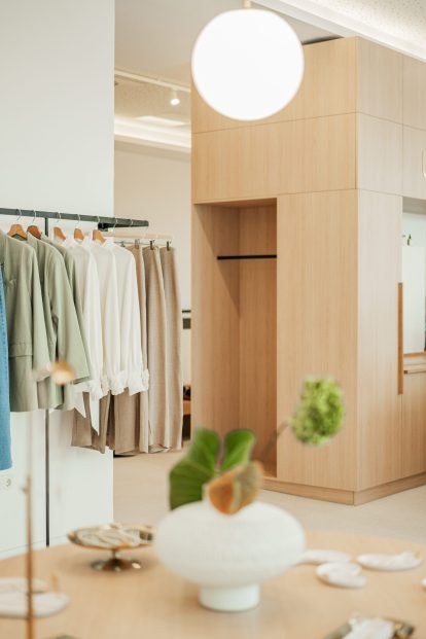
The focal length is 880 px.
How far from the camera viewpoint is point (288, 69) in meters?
2.22

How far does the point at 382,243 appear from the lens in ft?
19.7

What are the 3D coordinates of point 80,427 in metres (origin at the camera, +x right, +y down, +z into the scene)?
(-0.68, 0.56, 4.57)

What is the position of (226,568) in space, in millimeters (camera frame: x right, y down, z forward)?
(27, 478, 1697)

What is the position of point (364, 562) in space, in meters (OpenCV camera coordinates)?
(0.36, 0.57, 2.08)

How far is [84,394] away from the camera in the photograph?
14.5 ft

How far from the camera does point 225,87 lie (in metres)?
2.25

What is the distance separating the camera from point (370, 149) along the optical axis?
231 inches

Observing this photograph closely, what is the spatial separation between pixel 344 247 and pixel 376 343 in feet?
2.24

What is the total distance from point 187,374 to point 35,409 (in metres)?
5.89

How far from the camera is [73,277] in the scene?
417 centimetres

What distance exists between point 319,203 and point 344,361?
3.51 feet

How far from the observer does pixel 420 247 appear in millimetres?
6906

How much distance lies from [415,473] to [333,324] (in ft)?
4.45

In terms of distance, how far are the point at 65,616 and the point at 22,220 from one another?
9.55ft

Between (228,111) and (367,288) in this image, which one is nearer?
(228,111)

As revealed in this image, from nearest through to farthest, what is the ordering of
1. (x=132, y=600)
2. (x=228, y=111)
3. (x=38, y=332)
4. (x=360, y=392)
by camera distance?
1. (x=132, y=600)
2. (x=228, y=111)
3. (x=38, y=332)
4. (x=360, y=392)

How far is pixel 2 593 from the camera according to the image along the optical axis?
1.91 m

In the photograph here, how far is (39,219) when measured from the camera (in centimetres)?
449

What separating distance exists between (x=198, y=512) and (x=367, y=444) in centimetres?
426

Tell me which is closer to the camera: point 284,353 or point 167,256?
point 167,256

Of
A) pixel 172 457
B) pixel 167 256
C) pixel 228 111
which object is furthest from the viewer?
pixel 172 457

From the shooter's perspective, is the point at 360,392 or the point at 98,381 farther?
the point at 360,392
